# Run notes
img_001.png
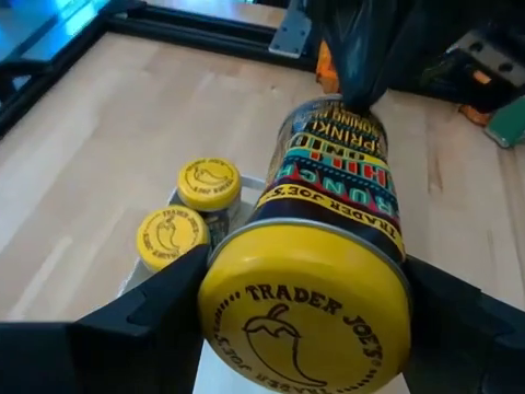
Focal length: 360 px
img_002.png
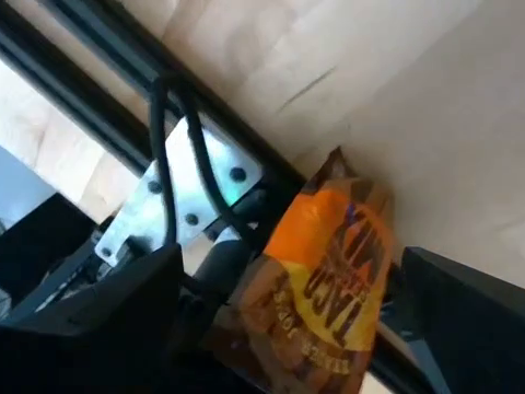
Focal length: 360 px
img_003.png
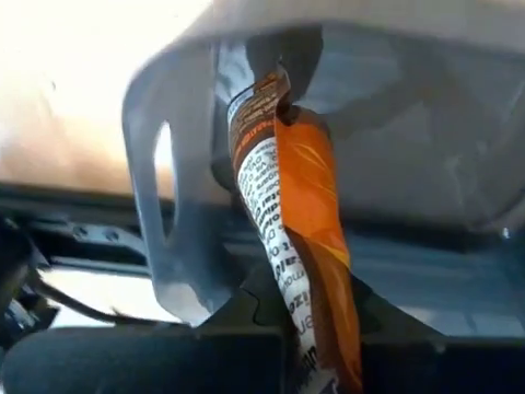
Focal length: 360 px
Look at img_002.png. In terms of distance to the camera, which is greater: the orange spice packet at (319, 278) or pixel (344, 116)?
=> pixel (344, 116)
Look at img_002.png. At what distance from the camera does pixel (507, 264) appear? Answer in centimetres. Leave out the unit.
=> 19
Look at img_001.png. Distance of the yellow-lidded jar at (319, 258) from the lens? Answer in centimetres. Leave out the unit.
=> 7
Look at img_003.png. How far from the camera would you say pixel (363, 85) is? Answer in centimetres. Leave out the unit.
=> 17
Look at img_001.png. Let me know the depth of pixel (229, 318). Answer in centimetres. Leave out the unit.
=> 8
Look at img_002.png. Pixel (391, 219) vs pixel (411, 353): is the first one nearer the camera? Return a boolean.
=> true
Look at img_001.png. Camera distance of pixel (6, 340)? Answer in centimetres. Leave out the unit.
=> 3
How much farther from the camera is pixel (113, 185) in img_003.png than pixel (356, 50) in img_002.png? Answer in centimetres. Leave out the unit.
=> 7
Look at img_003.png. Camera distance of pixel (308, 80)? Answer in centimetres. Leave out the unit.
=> 17
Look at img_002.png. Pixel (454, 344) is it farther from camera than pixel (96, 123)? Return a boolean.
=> false
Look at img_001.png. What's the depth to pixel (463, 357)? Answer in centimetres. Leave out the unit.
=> 6
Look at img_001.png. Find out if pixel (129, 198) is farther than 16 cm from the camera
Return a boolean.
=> true
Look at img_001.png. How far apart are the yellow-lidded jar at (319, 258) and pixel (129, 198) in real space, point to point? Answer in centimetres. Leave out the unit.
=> 36
